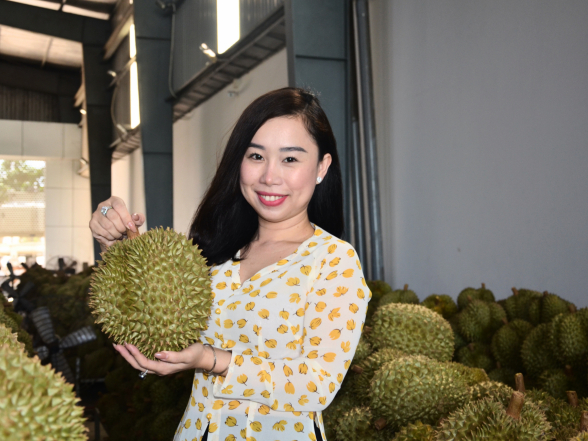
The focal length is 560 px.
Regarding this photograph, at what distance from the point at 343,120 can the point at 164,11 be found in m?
6.81

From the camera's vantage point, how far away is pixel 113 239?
5.17ft

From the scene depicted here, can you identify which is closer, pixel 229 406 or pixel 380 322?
pixel 229 406

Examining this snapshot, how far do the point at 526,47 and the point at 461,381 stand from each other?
3042mm

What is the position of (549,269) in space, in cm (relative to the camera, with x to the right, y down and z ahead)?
(177, 34, 391)

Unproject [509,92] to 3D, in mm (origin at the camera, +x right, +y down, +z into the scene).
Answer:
(1620, -963, 4242)

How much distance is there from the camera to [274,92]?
1637 millimetres

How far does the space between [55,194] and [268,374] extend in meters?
18.8

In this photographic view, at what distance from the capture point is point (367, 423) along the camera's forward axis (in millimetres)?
1950

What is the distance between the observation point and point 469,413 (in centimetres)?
137

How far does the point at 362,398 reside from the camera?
6.88 ft

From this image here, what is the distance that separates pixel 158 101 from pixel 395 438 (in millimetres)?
10287

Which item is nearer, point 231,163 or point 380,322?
point 231,163

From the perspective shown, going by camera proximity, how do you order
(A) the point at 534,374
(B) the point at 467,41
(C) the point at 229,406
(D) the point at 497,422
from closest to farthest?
(D) the point at 497,422 → (C) the point at 229,406 → (A) the point at 534,374 → (B) the point at 467,41

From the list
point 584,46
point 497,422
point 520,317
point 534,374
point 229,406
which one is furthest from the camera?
point 584,46

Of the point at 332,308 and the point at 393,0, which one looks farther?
the point at 393,0

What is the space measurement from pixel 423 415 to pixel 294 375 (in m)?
0.64

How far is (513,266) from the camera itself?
13.8ft

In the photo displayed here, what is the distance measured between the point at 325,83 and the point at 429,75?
3.17 ft

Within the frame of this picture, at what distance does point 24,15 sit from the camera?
45.2 feet

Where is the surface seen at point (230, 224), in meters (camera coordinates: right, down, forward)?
(-0.21, 0.01, 1.81)

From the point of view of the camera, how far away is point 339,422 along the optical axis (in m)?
2.03

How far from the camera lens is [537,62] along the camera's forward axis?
4.00 meters
